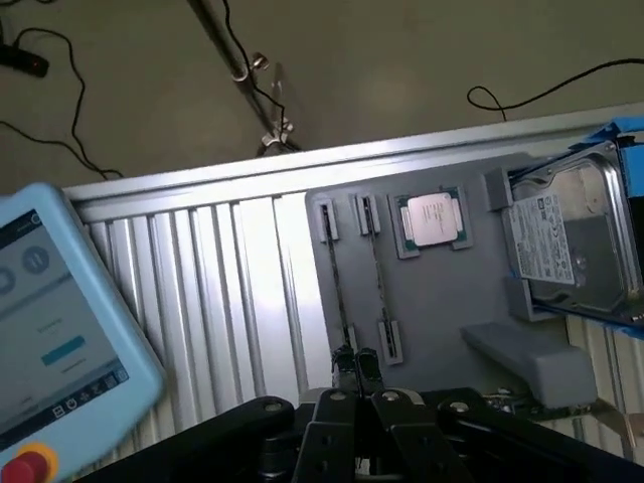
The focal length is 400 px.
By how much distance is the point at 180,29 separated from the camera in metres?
1.243

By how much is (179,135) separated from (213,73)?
8.70 inches

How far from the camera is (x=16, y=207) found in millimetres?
322

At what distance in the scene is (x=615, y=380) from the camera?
0.349 meters

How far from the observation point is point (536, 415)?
0.274m

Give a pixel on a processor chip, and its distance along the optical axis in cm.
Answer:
(433,215), 33.6 cm

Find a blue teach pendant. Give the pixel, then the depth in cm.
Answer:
(50, 333), 32.8 cm

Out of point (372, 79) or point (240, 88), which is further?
point (372, 79)

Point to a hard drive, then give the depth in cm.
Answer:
(564, 243), 25.3 cm

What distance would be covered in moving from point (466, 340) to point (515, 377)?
53mm

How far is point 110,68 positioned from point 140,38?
0.136 meters

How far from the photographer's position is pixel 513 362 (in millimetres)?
240

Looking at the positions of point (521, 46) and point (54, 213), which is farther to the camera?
point (521, 46)

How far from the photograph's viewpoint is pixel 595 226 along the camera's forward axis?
221 mm

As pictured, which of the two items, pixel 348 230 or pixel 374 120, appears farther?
pixel 374 120

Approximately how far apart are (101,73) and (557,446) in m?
1.502

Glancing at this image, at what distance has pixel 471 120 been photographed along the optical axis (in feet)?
3.906

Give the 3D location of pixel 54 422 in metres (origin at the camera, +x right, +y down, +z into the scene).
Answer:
(-0.223, 0.147, 0.327)

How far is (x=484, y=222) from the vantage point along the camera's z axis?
347 mm

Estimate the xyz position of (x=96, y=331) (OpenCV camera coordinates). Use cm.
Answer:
(-18.6, 7.1, 32.5)
